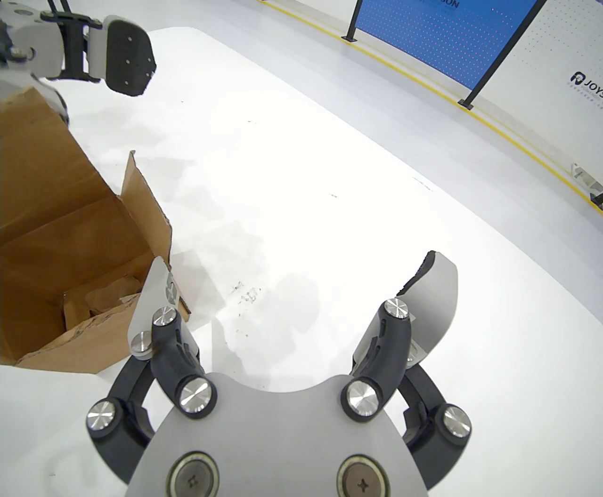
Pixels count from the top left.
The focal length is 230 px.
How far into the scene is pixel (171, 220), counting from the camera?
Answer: Measured from the camera, pixel (171, 220) is 242 millimetres away.
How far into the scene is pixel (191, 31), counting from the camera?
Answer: Measured from the camera, pixel (191, 31) is 483 millimetres away.
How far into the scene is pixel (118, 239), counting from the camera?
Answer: Measured from the camera, pixel (118, 239) is 183 millimetres away.
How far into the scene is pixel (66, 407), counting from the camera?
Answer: Measured from the camera, pixel (66, 407) is 155 millimetres away.
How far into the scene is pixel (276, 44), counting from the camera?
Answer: Measured from the camera, pixel (276, 44) is 2017 millimetres away.
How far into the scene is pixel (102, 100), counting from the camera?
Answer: Measured from the camera, pixel (102, 100) is 326 millimetres away.
